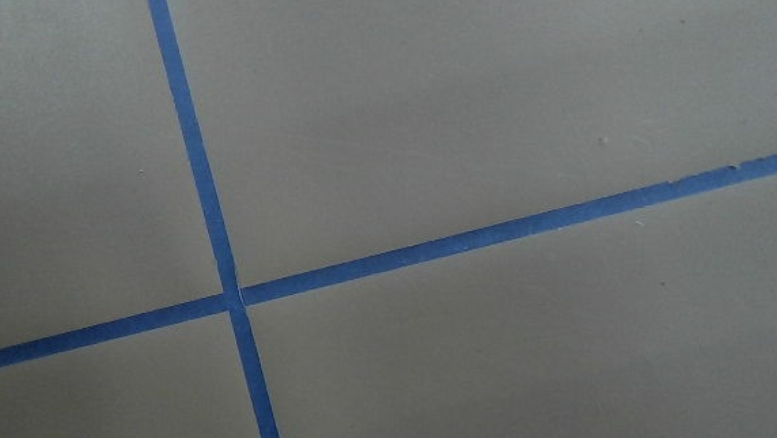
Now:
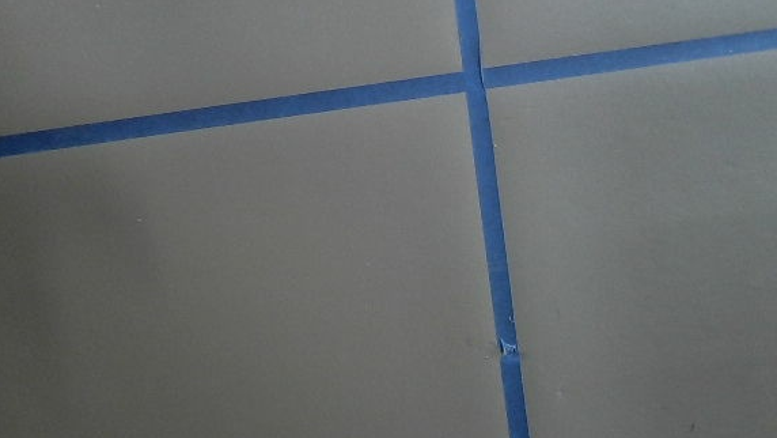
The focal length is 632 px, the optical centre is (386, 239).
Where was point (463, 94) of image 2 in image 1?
[226, 313]
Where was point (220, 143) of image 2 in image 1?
[21, 378]
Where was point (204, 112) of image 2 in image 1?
[5, 352]
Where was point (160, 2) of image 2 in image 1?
out of view
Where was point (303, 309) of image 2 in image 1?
out of view
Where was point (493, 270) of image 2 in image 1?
out of view
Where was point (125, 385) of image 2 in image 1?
out of view
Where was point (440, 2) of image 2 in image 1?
[195, 234]
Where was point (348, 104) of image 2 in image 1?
[126, 332]
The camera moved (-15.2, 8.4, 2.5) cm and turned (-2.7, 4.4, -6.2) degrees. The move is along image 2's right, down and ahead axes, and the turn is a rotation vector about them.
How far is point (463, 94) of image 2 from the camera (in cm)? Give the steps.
In image 1: (226, 313)
Lens distortion: small
Corrected for the turn = (226, 313) rotated by (2.7, -4.4, 6.2) degrees = (168, 264)
Shift in x = 168 - 463 = -295 px
Pixels from centre = 168 - 386 = -218 px
Depth = (focal length * move right - pixels from centre * move ahead) / shift = (632 * (-15.2) - (-218) * 2.5) / (-295) = (-9606.4 - (-545)) / (-295) = -9061.4 / (-295) = 30.7 cm
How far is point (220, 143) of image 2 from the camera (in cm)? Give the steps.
In image 1: (21, 378)
Lens distortion: small
Corrected for the turn = (21, 378) rotated by (2.7, -4.4, 6.2) degrees = (-56, 309)
Shift in x = -56 - 220 = -276 px
Pixels from centre = -56 - 386 = -442 px
Depth = (focal length * move right - pixels from centre * move ahead) / shift = (632 * (-15.2) - (-442) * 2.5) / (-276) = (-9606.4 - (-1105)) / (-276) = -8501.4 / (-276) = 30.8 cm
